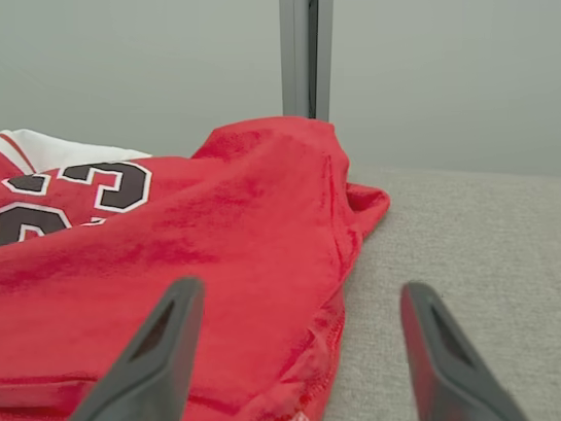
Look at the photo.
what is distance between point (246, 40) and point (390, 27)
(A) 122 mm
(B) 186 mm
B

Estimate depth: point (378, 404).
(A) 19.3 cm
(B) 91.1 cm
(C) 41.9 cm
A

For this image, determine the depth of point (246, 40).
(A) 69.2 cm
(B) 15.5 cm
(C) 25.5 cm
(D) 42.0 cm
A

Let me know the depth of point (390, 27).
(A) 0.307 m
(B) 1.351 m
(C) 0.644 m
C

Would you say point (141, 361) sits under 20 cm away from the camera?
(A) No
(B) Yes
B

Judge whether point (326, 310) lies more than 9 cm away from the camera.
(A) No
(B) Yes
B

